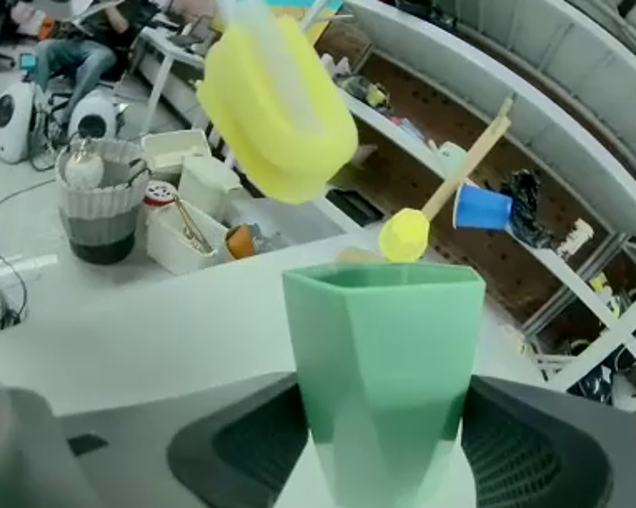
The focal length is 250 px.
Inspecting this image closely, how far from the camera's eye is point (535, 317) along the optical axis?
115.3 centimetres

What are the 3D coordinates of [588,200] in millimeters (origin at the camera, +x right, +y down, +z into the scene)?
(1467, -312, 857)

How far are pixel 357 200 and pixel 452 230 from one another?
0.683 meters

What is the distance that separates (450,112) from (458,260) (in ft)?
3.183

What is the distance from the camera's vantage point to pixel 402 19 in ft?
2.511

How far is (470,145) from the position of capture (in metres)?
1.265

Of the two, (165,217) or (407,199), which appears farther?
(407,199)

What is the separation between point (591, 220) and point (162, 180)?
2.516 meters

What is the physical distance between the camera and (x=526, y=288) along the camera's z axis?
1.231 meters

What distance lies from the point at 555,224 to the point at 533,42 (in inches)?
41.70

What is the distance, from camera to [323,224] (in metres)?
1.900

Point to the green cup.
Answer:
(382,370)

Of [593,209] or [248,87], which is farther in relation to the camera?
[593,209]

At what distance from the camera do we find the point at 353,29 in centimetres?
149.6

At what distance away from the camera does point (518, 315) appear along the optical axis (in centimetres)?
128.4

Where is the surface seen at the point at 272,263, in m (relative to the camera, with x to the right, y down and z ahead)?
(-0.064, 0.014, 0.362)

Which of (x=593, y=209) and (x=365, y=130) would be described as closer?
(x=593, y=209)

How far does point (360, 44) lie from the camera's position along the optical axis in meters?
1.491
